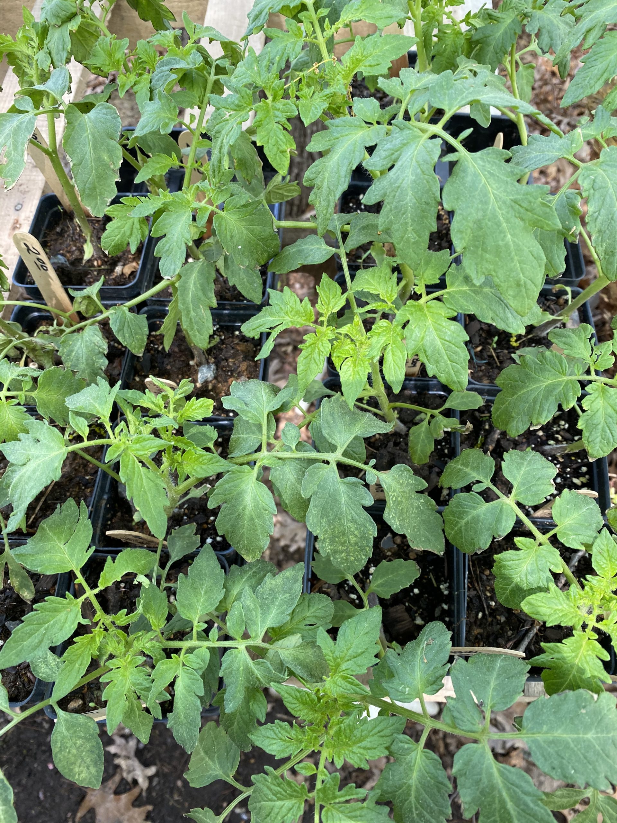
The nearer to the camera, of the plastic pot cell @ (69, 272) and the green tomato leaf @ (499, 224), is the green tomato leaf.
Between the hairy stem @ (68, 186) and the surface at (526, 381), the greater distance from the camera belongs to the hairy stem @ (68, 186).
In this image, the depth of the wooden stake in soil @ (43, 274) is roughly 483 millimeters.
Of the surface at (479, 577) and the surface at (592, 65), the more distant from the viewpoint is the surface at (479, 577).
From the viewpoint of this photo, the surface at (234, 491) is 375 millimeters away.
